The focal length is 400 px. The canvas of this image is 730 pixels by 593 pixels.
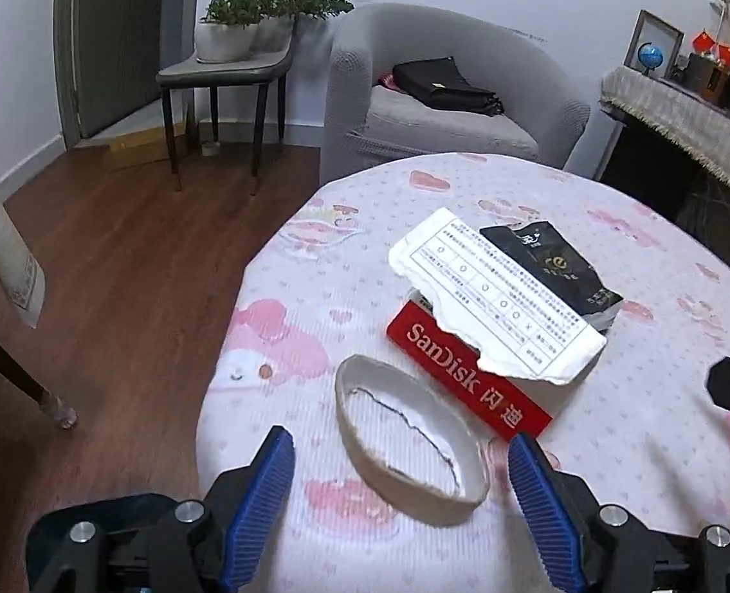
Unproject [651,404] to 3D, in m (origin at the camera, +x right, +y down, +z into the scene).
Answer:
(0.139, 0.050, 0.150)

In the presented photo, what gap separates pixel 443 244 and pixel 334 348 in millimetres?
59

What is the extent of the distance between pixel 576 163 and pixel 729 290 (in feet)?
4.781

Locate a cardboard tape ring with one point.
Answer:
(410,443)

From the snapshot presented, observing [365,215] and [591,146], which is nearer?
[365,215]

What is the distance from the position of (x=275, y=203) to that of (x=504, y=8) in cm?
114.1

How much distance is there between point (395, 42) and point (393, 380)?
1.357 meters

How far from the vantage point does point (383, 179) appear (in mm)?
270

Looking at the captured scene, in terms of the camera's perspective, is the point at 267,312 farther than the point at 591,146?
No

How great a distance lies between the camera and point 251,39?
1.091m

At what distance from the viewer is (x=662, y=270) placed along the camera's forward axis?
0.249 meters

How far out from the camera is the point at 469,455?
122 millimetres

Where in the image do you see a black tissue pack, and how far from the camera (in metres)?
(555, 267), 0.193 metres

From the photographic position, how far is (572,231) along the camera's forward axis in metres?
0.264

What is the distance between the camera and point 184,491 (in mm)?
558

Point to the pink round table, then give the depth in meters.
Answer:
(629, 433), 0.137 meters

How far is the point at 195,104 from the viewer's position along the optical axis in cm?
150.2

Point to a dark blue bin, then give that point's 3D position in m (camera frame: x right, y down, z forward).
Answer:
(101, 512), at (-0.268, 0.202, 0.283)

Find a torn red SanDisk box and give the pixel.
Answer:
[468,372]

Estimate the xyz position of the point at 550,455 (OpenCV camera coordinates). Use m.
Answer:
(0.069, 0.059, 0.127)

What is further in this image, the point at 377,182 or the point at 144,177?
the point at 144,177

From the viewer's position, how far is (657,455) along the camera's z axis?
128 millimetres
